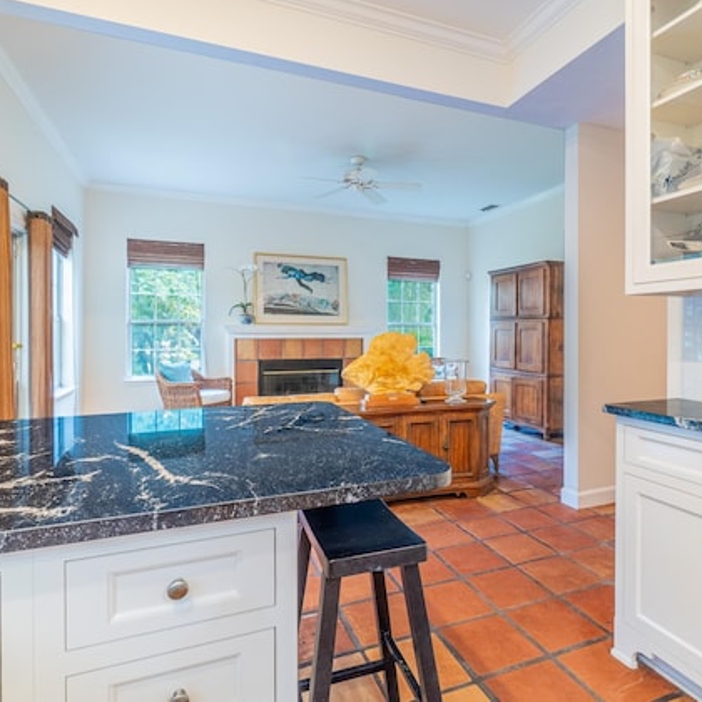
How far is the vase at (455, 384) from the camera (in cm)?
358.4
